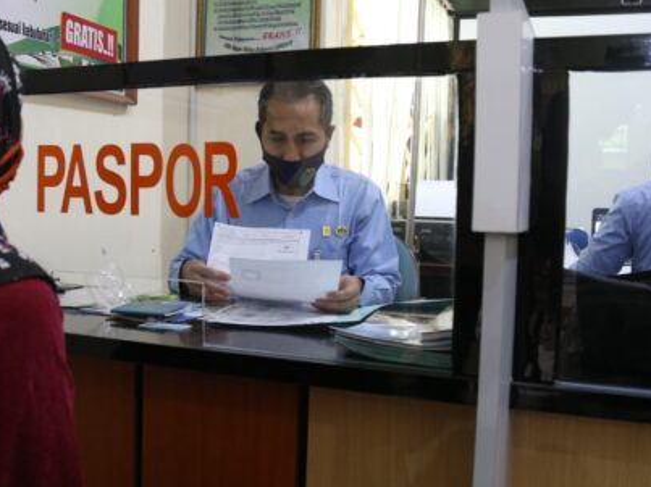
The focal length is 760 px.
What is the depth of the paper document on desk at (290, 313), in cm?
127.3
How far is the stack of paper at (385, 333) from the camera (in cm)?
111.3
